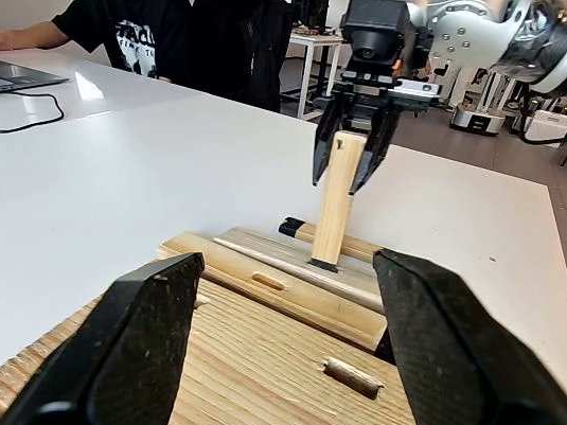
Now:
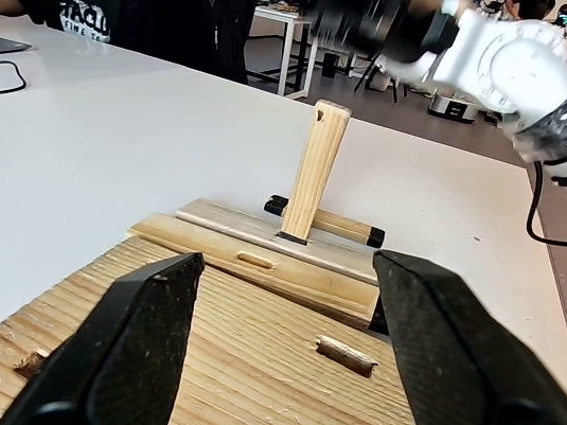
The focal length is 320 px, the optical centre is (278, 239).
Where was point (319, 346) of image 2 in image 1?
[327, 367]
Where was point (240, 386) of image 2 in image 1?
[249, 404]
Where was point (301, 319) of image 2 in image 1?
[310, 340]
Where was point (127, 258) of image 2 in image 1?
hidden
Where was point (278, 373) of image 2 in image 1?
[285, 393]
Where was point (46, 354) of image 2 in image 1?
hidden
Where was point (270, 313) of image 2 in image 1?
[280, 334]
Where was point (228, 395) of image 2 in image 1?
[237, 413]
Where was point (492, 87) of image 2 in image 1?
moved
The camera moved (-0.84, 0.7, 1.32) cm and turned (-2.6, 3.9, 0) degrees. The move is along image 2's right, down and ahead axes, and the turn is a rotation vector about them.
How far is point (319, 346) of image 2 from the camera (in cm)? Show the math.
In image 1: (327, 367)
Lens distortion: small
Corrected for the turn = (327, 367) rotated by (2.6, -3.9, 0) degrees = (304, 350)
Disparity in x = 304 - 319 = -15 px
Pixels from centre = 304 - 278 = 26 px
Depth = (focal length × move right - pixels from centre × move ahead) / disparity = (320 × (-0.84) - 26 × 1.32) / (-15) = (-268.8 - 34.32) / (-15) = -303.12 / (-15) = 20.2 cm
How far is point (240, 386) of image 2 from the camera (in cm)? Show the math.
In image 1: (249, 404)
Lens distortion: small
Corrected for the turn = (249, 404) rotated by (2.6, -3.9, 0) degrees = (228, 387)
Disparity in x = 228 - 240 = -12 px
Pixels from centre = 228 - 278 = -50 px
Depth = (focal length × move right - pixels from centre × move ahead) / disparity = (320 × (-0.84) - (-50) × 1.32) / (-12) = (-268.8 - (-66)) / (-12) = -202.8 / (-12) = 16.9 cm
